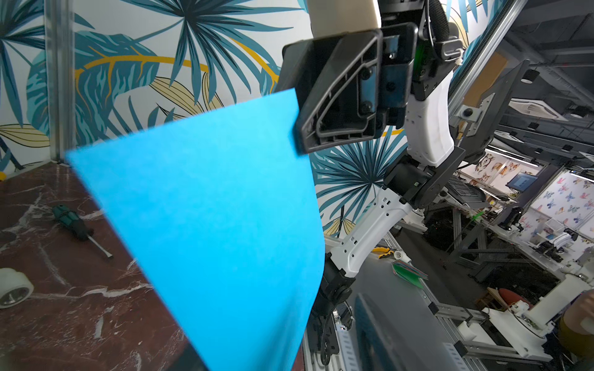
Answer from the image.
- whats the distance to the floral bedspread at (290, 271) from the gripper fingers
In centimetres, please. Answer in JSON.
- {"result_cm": null}
- Locate the paper and estimate the distance from the camera (centimetres). Answer in JSON.
- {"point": [209, 224], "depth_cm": 5.5}
